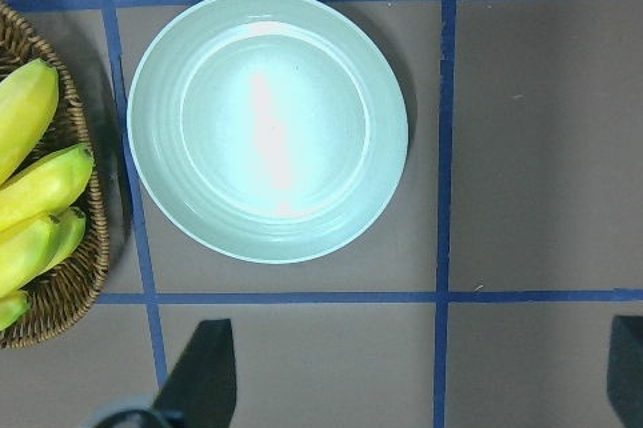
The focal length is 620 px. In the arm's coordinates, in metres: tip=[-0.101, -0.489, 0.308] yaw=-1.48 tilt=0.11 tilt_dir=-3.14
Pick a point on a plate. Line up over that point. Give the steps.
Plate: pixel (268, 116)
Where the gripper would land: (405, 106)
Offset right in the picture: about -0.098 m
Offset up in the picture: about -0.009 m
Picture right, in the arm's axes = (cos(yaw), sin(yaw)) = (cos(-1.48), sin(-1.48)) = (0.091, -0.996)
Picture up, in the arm's axes = (-sin(yaw), cos(yaw)) = (0.996, 0.091)
Move = offset right * picture right + offset up * picture up = -0.098 * (0.091, -0.996) + (-0.009) * (0.996, 0.091) = (-0.018, 0.097) m
Goal = tip + move = (-0.101, -0.489) + (-0.018, 0.097) = (-0.119, -0.392) m
Distance to move = sqrt((-0.018)^2 + 0.097^2) = 0.099 m
Lined up to begin with (within 0.02 m)? 0.099 >= 0.02, so no
